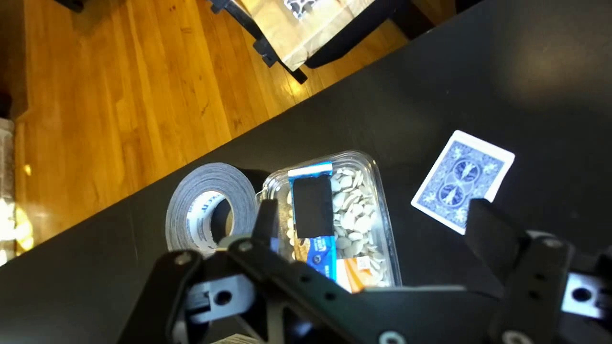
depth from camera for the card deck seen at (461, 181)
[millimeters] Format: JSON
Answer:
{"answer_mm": 380}
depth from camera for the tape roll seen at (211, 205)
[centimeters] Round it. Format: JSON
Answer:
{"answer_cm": 52}
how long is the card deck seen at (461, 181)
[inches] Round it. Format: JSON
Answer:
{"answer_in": 4}
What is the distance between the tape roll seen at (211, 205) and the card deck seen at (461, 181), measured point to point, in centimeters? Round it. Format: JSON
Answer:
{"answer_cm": 34}
